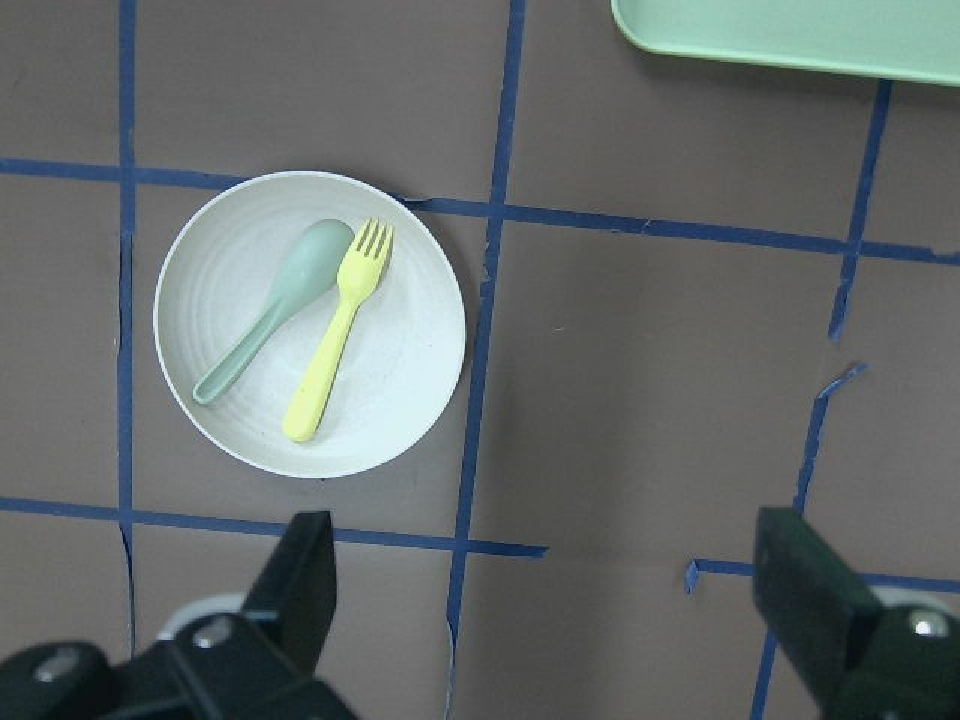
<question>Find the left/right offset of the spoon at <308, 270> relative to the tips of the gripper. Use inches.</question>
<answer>5 in left.</answer>
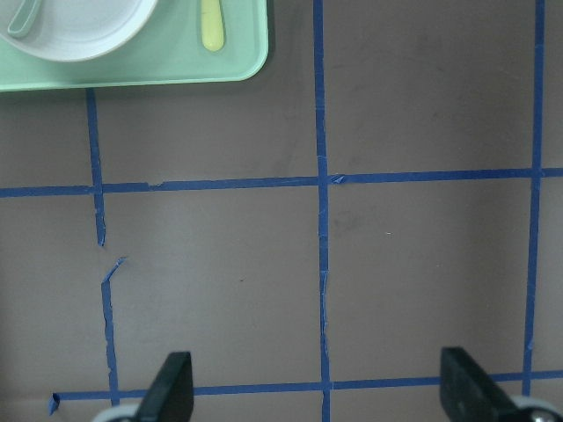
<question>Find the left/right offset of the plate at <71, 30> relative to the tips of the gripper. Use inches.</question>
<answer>9 in left.</answer>
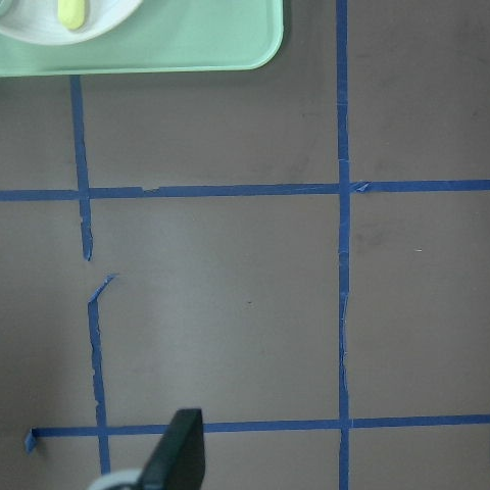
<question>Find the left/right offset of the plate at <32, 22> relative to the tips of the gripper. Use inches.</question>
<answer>10 in left.</answer>
